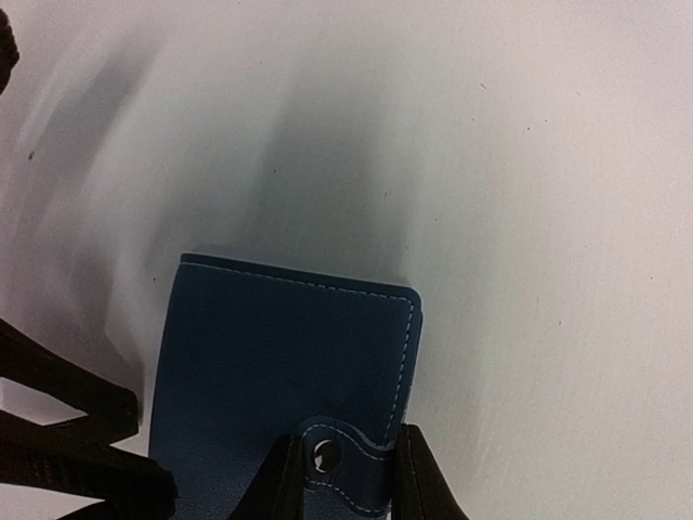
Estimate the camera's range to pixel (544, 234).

12.3 cm.

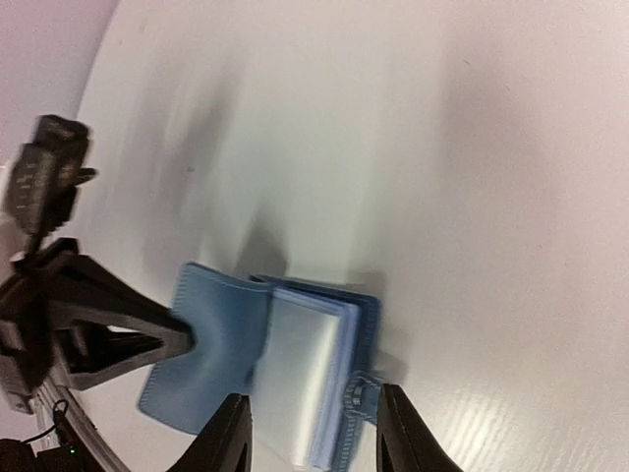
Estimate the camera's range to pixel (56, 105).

39.9 cm.

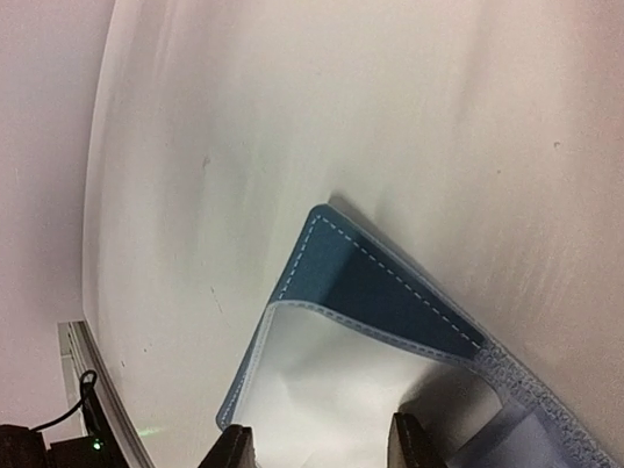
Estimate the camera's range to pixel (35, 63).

32.6 cm.

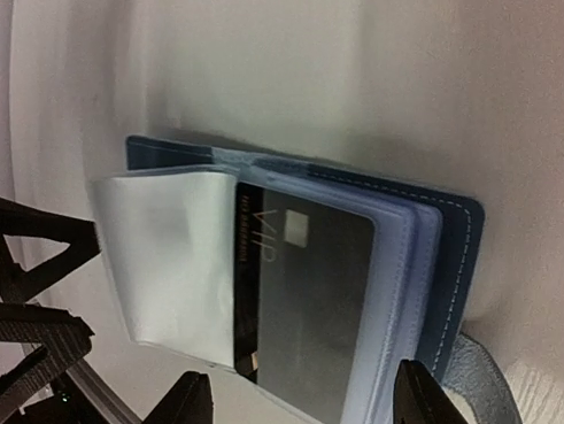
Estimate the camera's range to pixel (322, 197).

11.4 cm.

